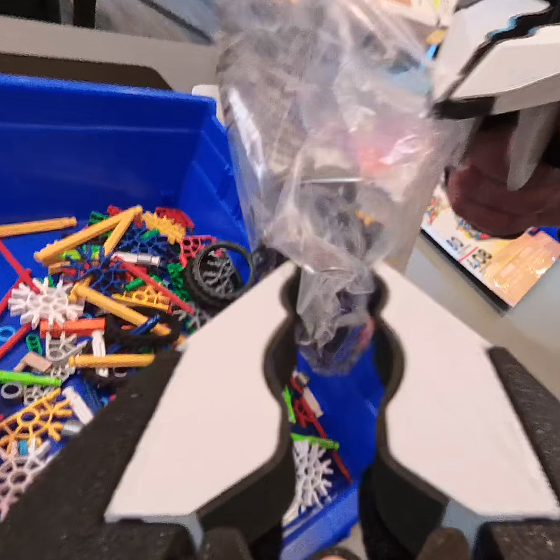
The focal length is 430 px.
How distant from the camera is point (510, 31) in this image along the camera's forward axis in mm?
143

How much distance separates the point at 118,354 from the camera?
26.4 centimetres

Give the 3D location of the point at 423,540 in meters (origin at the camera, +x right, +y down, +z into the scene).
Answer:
(0.024, 0.043, 0.065)

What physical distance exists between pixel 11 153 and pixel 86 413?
163 millimetres

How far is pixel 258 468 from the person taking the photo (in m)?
0.068

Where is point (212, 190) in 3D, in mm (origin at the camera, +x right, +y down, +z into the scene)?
(-48, -67, 351)

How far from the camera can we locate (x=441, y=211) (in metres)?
0.567

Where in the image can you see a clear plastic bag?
(323, 107)

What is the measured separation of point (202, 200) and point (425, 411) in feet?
1.032

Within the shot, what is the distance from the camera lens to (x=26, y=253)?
0.315m

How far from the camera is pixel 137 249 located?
32.6cm

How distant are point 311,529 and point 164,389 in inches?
6.28

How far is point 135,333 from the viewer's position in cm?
27.4

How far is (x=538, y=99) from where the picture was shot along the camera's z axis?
12.9 cm

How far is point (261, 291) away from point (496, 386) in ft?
0.206
